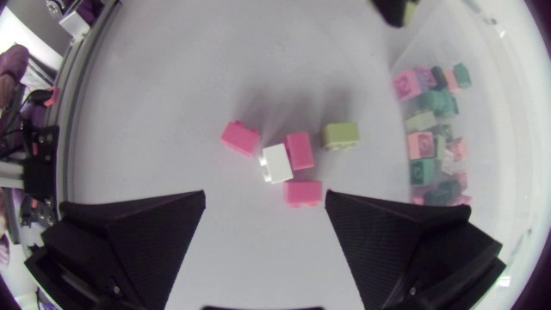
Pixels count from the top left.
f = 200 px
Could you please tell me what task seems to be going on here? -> Sorting or collecting toy bricks
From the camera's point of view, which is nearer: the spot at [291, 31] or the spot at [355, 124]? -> spot at [355, 124]
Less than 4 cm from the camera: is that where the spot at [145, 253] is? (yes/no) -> No
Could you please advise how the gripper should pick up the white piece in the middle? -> Gently, by its opposite sides
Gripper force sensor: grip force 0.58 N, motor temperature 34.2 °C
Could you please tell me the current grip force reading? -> The grip force reading is 0.58 N.
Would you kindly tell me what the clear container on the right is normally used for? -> It is normally used for holding or storing small items.
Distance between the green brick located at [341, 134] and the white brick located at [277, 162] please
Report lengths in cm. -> 6.6
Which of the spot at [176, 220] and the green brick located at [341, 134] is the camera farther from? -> green brick located at [341, 134]
